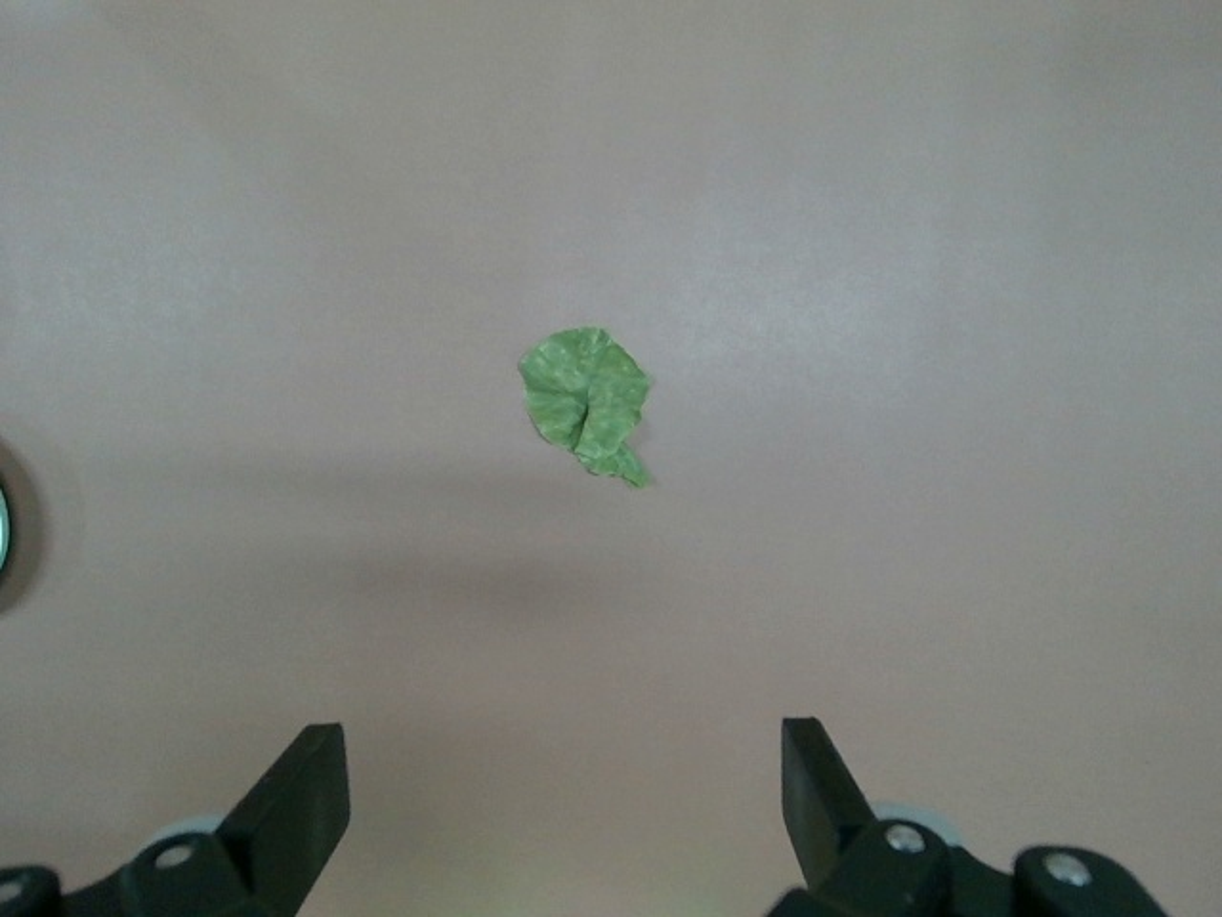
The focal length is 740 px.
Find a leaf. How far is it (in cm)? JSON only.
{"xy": [587, 390], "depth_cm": 62.6}
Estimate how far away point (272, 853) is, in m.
0.118
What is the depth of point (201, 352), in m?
0.636
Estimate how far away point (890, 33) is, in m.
0.583
